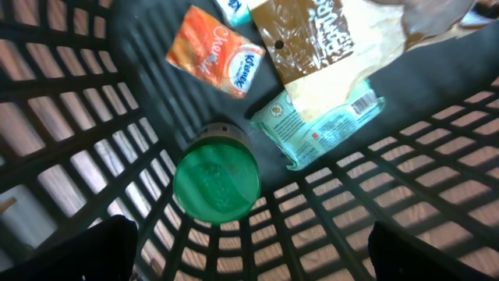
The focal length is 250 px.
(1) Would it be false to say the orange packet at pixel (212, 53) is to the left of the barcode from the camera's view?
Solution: no
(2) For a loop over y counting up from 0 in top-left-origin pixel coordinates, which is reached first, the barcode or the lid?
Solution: the barcode
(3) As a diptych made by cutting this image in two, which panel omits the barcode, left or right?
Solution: left
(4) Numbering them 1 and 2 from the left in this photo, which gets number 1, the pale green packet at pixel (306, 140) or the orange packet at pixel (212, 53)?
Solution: the orange packet
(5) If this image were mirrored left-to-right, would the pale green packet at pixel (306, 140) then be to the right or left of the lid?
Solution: left
